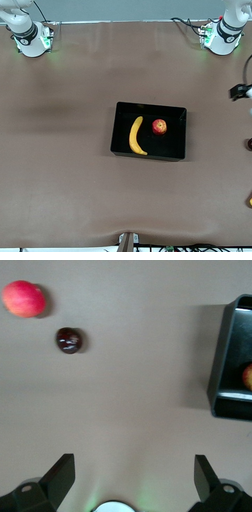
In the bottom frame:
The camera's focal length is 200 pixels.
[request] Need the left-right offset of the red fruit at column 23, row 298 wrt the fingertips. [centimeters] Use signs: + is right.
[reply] -24.8
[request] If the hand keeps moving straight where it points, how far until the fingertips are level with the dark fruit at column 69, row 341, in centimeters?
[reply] 30.3
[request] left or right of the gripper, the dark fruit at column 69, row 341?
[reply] left
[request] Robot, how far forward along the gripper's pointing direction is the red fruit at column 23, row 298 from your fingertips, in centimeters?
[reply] 27.5
